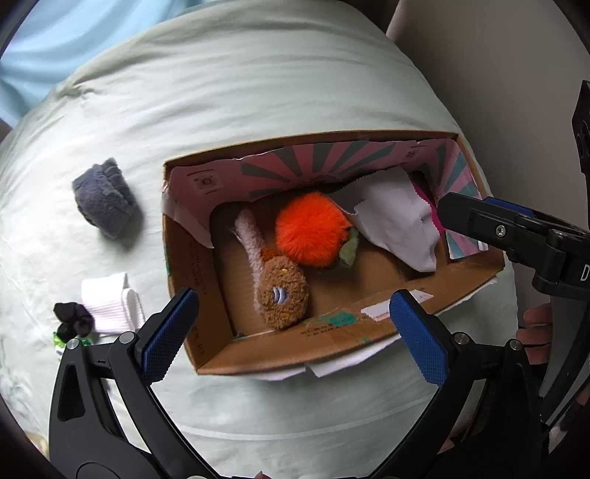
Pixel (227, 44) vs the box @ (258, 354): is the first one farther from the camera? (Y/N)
Y
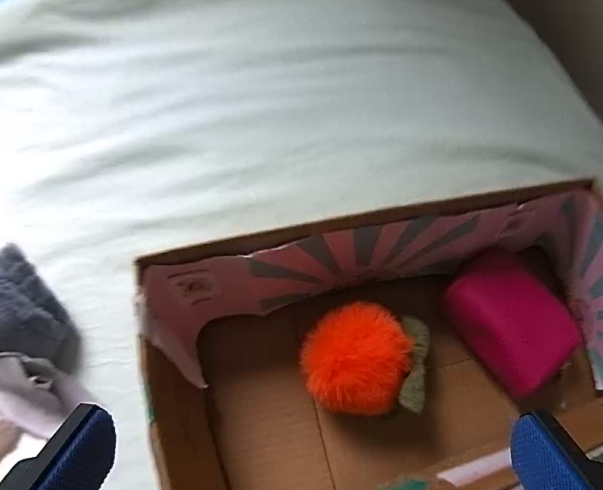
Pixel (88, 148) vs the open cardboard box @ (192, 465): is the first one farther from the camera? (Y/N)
Y
